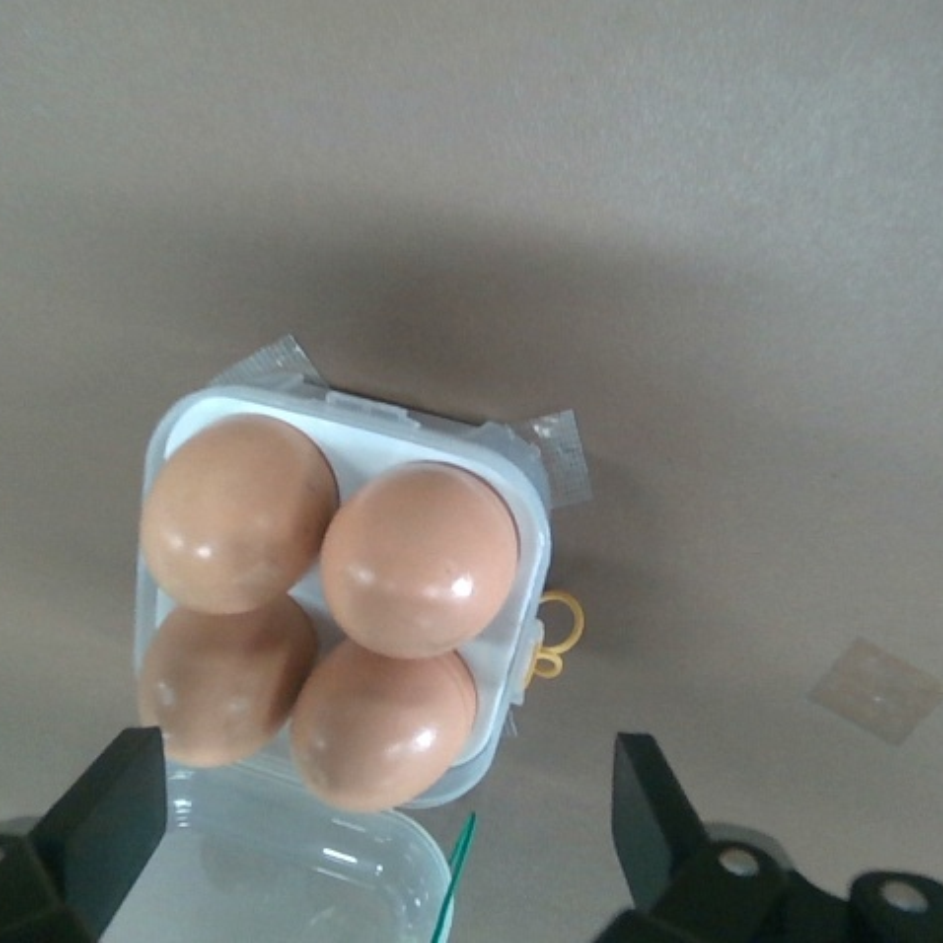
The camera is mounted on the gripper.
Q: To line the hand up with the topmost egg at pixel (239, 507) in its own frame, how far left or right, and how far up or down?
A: 3.5 cm to the left / 5.1 cm up
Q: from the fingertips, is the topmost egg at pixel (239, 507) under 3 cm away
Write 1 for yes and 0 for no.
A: 0
